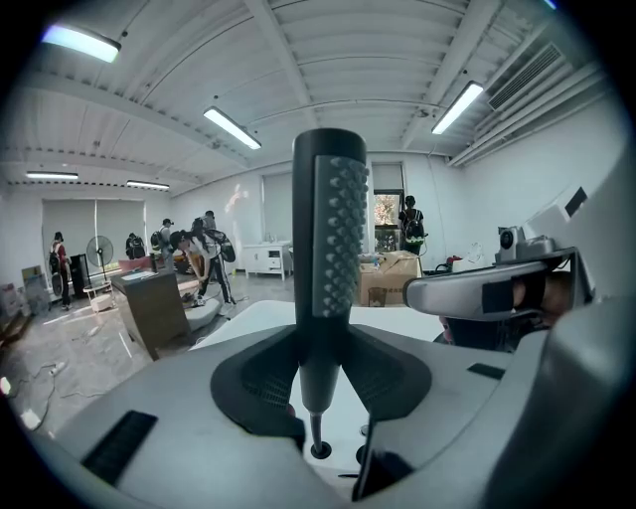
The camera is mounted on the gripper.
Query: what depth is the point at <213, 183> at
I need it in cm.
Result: I'd estimate 521.1 cm.
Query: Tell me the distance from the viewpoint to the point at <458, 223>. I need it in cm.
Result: The point at <458, 223> sits about 385.7 cm away.
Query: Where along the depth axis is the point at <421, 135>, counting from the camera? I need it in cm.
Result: Its depth is about 320.9 cm.
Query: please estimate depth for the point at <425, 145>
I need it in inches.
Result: Approximately 142.3 in.
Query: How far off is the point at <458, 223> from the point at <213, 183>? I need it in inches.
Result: Roughly 365.3 in.
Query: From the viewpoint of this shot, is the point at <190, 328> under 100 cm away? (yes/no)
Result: No.
